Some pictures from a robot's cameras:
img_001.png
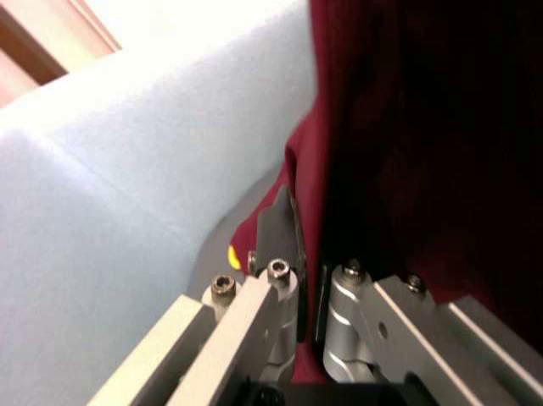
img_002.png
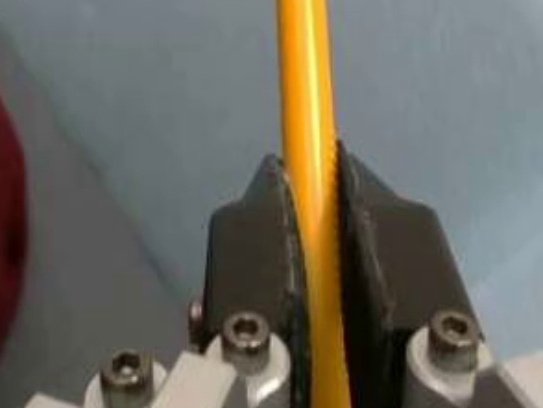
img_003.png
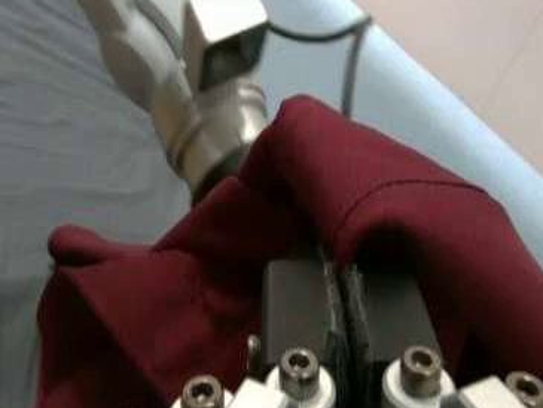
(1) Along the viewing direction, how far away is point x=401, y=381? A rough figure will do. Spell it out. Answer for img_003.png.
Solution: Nine centimetres.
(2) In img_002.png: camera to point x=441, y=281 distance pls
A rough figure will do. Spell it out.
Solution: Ten centimetres.
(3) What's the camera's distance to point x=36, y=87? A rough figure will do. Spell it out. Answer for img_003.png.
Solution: Seventy-eight centimetres.
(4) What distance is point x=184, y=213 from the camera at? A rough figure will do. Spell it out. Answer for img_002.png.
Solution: Fifty-two centimetres.
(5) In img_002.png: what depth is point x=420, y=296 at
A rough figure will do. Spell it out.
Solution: Ten centimetres.
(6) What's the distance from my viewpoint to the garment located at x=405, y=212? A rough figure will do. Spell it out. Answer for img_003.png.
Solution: Twelve centimetres.
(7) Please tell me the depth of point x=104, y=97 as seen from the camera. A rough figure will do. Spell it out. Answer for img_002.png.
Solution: Fifty-two centimetres.
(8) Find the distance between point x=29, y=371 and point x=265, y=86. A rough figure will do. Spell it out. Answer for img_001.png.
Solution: Forty-one centimetres.
